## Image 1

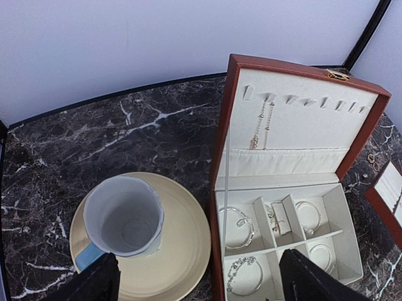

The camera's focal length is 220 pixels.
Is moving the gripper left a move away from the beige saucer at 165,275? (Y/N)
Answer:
N
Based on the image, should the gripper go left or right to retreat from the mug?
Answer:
right
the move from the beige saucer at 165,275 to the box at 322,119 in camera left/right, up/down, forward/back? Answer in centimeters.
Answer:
right: 20.4; up: 21.2; back: 2.2
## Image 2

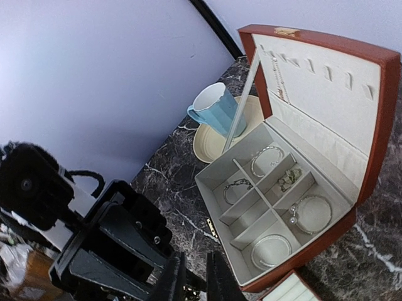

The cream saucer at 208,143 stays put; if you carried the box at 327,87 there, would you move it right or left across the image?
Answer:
left
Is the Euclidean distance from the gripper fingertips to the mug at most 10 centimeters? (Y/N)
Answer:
N
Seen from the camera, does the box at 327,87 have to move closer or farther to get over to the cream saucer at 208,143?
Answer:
farther
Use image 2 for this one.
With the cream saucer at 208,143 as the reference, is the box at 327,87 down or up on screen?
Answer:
up
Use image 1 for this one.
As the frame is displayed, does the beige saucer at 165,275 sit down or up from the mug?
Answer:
down
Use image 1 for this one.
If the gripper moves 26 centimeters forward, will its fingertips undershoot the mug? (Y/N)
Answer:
N
